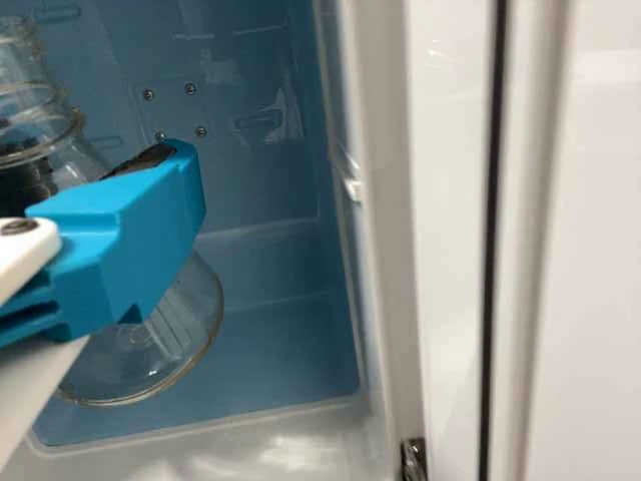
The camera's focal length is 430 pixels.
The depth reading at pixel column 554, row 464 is twelve centimetres.
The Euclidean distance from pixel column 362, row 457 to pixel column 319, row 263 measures seventeen centimetres.
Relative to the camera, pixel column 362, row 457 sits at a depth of twenty-four centimetres.
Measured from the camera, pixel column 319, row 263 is thirty-seven centimetres away.
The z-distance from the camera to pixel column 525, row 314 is eleven centimetres.
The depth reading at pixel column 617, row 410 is ten centimetres.
